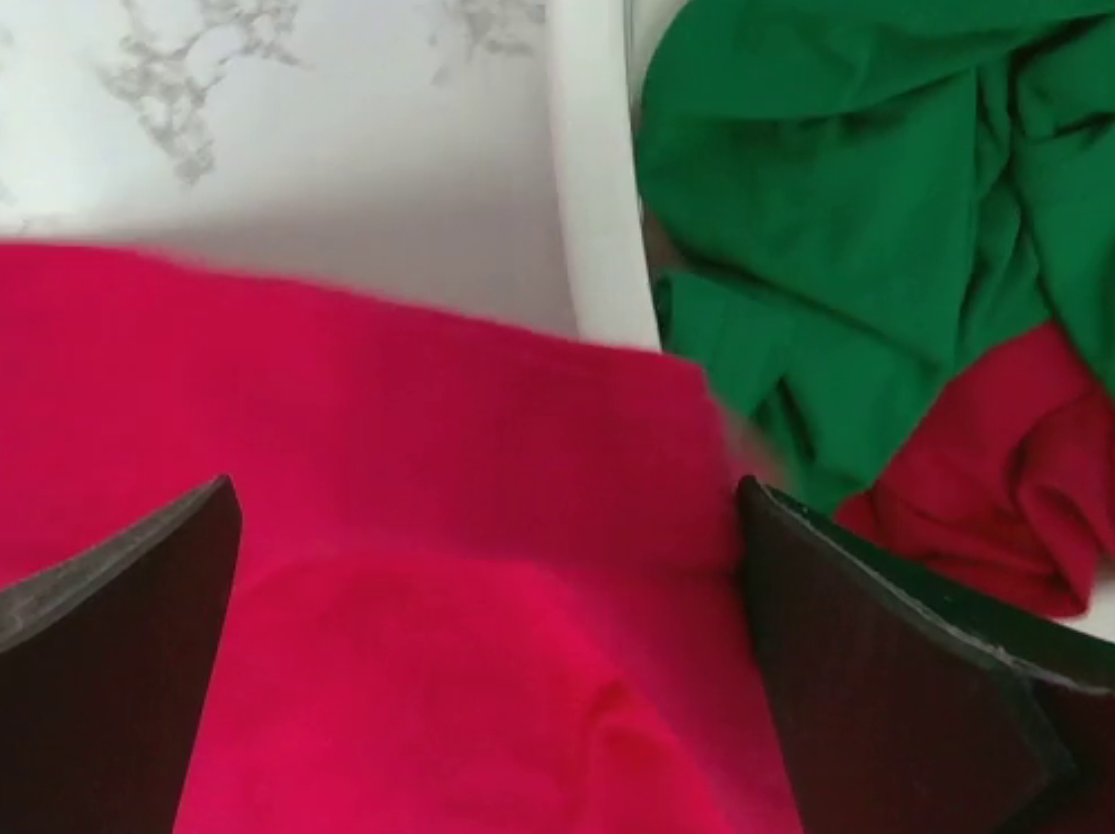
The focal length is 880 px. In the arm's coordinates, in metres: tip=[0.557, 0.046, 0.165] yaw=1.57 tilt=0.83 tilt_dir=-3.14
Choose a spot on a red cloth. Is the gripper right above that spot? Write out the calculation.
Red cloth: at (1021, 483)
Spot straight below the gripper: (486, 431)
Offset right in the picture ≈ 0.159 m
Offset up in the picture ≈ -0.014 m
Picture right, in the arm's axes = (cos(yaw), sin(yaw)) = (cos(1.57), sin(1.57)) = (0.001, 1.000)
Picture up, in the arm's axes = (-sin(yaw), cos(yaw)) = (-1.000, 0.001)
Move = offset right · picture right + offset up · picture up = 0.159 · (0.001, 1.000) + (-0.014) · (-1.000, 0.001) = (0.014, 0.159) m
Target = tip + move = (0.557, 0.046) + (0.014, 0.159) = (0.571, 0.205) m
Length of the move = √(0.014² + 0.159²) = 0.160 m
Lined up (within 0.02 m)? 0.160 ≥ 0.02, so no
